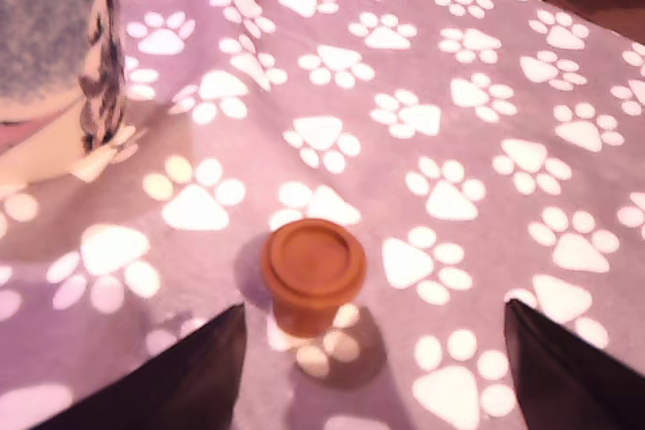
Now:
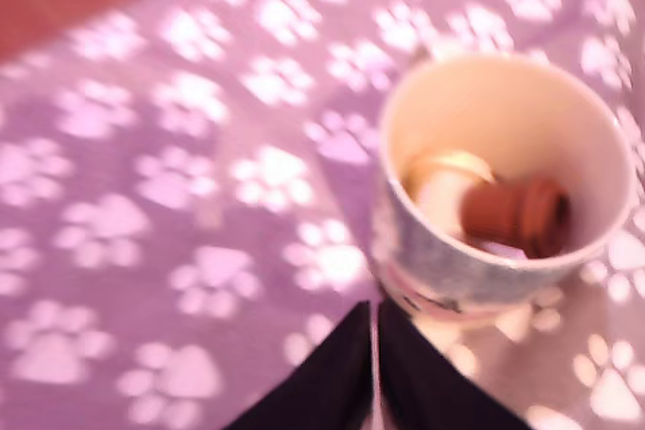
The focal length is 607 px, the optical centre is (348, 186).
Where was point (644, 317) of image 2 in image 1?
[233, 134]
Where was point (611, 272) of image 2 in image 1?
[199, 102]
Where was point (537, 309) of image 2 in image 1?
[120, 149]
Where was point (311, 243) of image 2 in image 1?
out of view
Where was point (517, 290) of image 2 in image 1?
out of view
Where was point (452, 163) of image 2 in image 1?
out of view
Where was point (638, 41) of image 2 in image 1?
out of view
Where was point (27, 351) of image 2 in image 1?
out of view
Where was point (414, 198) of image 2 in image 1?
out of view
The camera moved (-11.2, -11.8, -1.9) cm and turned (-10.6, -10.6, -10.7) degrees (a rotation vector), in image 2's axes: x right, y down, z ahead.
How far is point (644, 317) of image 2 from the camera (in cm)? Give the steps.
In image 1: (233, 134)
Lens distortion: small
With the camera's turn undone = (233, 134) rotated by (10.6, 10.6, 10.7) degrees = (367, 9)
Shift in y = 9 - 317 = -308 px
Pixels from centre = 9 - 186 = -177 px
Depth = (focal length × move down - pixels from centre × move ahead) / shift = (607 × (-11.8) - (-177) × (-1.9)) / (-308) = (-7162.6 - 336.3) / (-308) = -7498.9 / (-308) = 24.3 cm
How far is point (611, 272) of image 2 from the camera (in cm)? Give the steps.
In image 1: (199, 102)
Lens distortion: small
With the camera's turn undone = (199, 102) rotated by (10.6, 10.6, 10.7) degrees = (339, -30)
Shift in y = -30 - 272 = -302 px
Pixels from centre = -30 - 186 = -216 px
Depth = (focal length × move down - pixels from centre × move ahead) / shift = (607 × (-11.8) - (-216) × (-1.9)) / (-302) = (-7162.6 - 410.4) / (-302) = -7573 / (-302) = 25.1 cm
